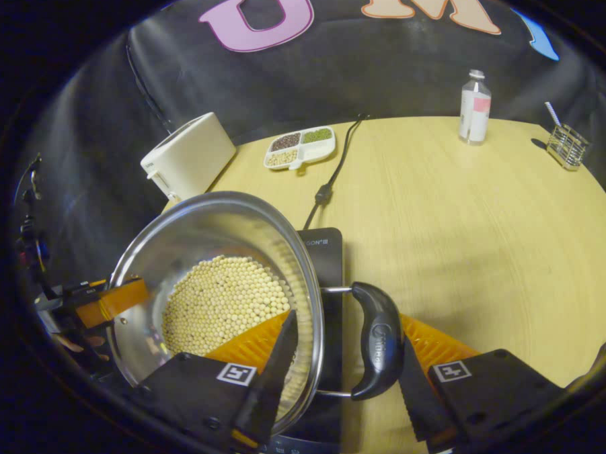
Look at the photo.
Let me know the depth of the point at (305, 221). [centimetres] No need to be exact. 33 cm
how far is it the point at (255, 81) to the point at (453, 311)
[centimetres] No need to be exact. 67 cm
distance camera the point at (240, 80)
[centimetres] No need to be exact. 43 cm
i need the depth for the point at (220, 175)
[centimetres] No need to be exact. 52 cm
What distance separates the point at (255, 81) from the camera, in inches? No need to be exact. 17 in
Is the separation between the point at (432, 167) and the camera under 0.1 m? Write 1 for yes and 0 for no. 0
